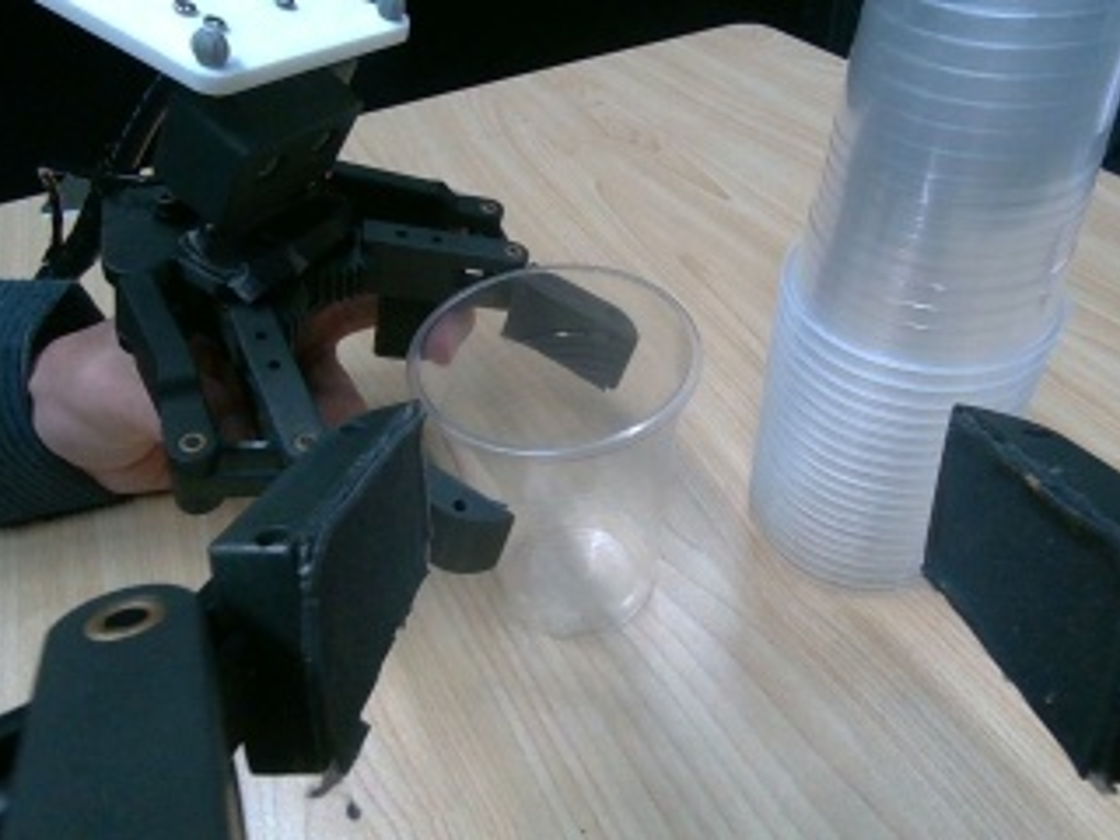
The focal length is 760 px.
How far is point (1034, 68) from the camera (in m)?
0.138
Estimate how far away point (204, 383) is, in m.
0.192
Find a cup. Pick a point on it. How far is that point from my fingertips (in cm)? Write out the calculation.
Where the fingertips would meet: at (664, 477), depth ~ 11.2 cm
Cup: at (558, 358), depth ~ 22.3 cm
Forward = object depth - fingertip depth = 22.3 - 11.2 = 11.1 cm
Right of the fingertips ~ -2.2 cm
Down from the fingertips ~ -2.7 cm
Straight-line distance = sqrt(forward**2 + right**2 + down**2) = sqrt(11.1**2 + (-2.2)**2 + (-2.7)**2) = 11.6 cm
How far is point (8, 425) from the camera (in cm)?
23.9
